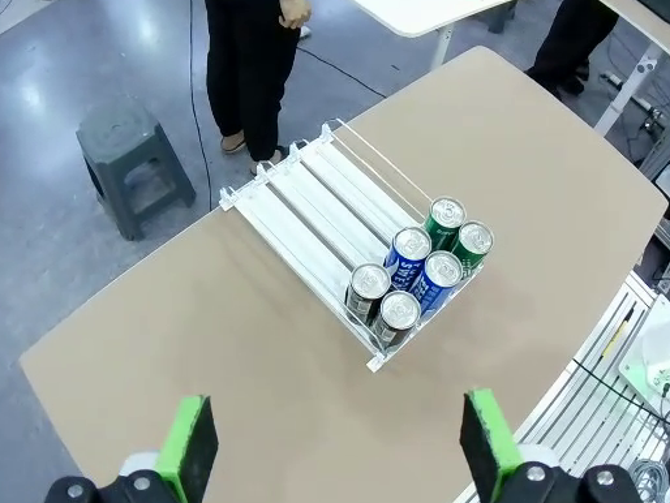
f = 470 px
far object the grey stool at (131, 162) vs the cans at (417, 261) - the grey stool
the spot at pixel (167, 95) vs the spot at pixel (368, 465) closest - the spot at pixel (368, 465)
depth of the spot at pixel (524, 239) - 0.79m
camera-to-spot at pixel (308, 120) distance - 2.08m
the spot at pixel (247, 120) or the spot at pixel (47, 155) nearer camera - the spot at pixel (247, 120)
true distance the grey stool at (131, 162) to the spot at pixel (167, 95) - 0.78m
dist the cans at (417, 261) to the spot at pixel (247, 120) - 1.16m
